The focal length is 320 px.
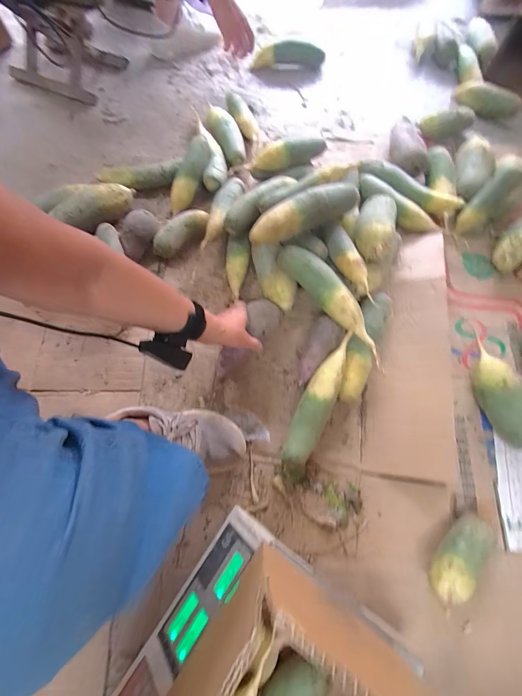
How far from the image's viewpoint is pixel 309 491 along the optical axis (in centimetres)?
55.5

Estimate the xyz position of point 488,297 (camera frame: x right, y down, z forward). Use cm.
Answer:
(49.6, -11.1, 70.0)

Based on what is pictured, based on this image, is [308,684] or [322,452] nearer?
[308,684]

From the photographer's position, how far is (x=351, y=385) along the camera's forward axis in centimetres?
57.2

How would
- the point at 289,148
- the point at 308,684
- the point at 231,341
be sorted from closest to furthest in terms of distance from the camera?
the point at 308,684 → the point at 231,341 → the point at 289,148

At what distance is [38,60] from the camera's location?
89.0cm

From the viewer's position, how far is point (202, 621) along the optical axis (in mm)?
449

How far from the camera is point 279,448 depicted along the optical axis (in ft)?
1.91

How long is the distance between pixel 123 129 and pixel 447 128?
0.85 meters

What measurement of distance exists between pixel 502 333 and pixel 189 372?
0.67 meters

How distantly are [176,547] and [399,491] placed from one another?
0.39 meters

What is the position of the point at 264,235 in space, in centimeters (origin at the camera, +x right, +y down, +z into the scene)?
(0.7, -20.1, 57.0)

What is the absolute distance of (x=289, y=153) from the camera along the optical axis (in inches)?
28.60

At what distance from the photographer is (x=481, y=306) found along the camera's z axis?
0.70m

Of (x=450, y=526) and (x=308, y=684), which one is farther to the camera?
(x=450, y=526)

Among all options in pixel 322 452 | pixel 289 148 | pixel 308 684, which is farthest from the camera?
pixel 289 148

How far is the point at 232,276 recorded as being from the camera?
66.0 cm

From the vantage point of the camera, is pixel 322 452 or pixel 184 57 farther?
pixel 184 57

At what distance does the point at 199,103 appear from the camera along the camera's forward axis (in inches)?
34.42

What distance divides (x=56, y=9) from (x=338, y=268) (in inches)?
32.95

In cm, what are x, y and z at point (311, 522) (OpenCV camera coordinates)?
(8.6, 29.4, 53.9)

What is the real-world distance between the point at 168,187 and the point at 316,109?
50.6cm

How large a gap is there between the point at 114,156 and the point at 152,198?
0.20 metres
